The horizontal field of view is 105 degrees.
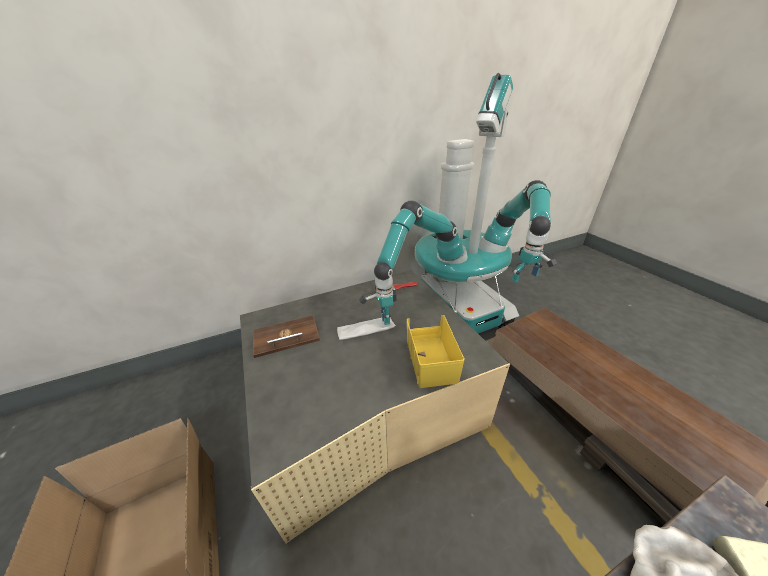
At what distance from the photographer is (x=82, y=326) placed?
1.41 meters

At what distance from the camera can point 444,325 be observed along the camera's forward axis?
1151mm

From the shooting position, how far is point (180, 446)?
3.669ft

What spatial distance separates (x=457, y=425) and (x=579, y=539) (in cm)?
51.0

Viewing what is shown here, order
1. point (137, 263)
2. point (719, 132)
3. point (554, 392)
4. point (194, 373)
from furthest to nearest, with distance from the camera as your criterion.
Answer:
point (719, 132), point (194, 373), point (137, 263), point (554, 392)

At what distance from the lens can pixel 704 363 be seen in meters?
1.60

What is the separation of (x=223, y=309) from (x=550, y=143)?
2358 mm

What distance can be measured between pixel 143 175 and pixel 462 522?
6.001 ft

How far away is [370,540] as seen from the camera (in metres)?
1.02

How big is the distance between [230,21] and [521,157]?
68.57 inches

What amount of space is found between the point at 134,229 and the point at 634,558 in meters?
1.79

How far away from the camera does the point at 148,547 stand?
1.01m

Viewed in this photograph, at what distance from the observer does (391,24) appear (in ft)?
4.28

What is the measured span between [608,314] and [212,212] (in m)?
2.43

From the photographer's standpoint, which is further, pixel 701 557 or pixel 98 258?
pixel 98 258

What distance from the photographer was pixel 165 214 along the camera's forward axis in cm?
131.8

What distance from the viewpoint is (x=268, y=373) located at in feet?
3.60

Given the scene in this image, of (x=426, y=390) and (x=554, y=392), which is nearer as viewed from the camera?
(x=426, y=390)

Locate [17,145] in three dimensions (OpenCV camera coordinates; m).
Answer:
(-1.288, -0.501, 1.036)

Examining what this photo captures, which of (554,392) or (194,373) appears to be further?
(194,373)

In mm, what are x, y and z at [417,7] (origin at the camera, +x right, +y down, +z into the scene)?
(149, -1250, 1313)

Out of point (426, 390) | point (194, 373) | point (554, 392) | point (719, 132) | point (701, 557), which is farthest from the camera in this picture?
point (719, 132)

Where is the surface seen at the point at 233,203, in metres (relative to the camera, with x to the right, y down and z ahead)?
(-0.719, -0.404, 1.408)
